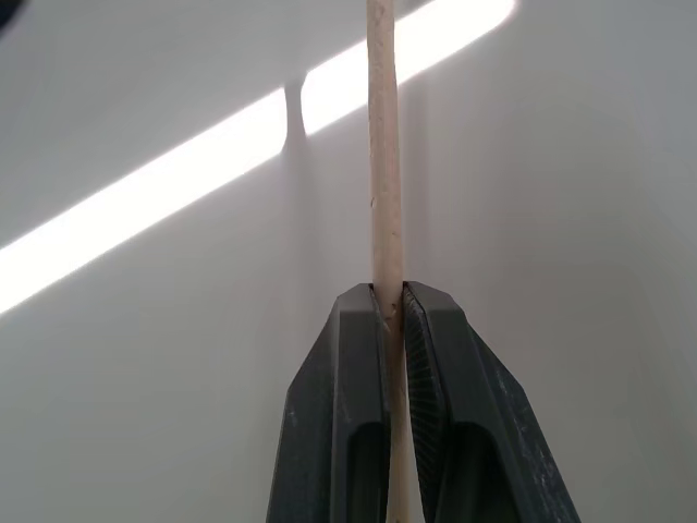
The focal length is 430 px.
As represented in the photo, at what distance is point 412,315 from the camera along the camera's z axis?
8.1 centimetres

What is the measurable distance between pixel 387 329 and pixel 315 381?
1.02 inches

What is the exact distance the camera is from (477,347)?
7.1cm

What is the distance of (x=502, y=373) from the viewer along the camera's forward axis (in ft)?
0.226

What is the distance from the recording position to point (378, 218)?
0.322 feet

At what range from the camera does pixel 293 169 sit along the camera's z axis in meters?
0.150

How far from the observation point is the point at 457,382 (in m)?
0.064

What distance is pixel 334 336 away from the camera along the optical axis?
0.074 m

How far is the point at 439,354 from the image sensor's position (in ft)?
0.226

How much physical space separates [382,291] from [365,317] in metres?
0.018

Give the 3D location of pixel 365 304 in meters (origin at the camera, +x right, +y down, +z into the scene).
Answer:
(0.003, 0.008, 0.080)

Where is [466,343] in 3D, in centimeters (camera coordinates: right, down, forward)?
(1.9, 1.3, 7.0)

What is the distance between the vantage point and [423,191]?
14.0cm

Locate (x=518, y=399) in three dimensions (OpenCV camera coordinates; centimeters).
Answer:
(2.6, 2.1, 6.5)
